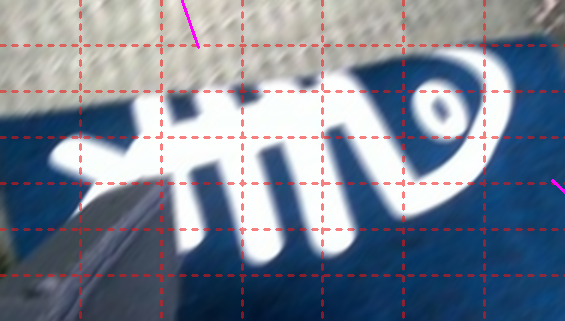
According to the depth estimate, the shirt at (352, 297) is 19.4 centimetres from the camera.
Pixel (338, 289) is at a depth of 19.4 centimetres.
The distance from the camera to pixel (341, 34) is 27.4 centimetres.
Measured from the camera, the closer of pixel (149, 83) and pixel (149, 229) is pixel (149, 229).
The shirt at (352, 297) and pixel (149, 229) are 11.7 centimetres apart.
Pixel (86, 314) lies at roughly 7.2 centimetres from the camera.
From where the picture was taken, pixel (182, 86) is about 26.2 centimetres away.
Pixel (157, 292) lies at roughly 9.4 centimetres from the camera.
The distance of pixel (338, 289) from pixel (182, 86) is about 11.7 centimetres.
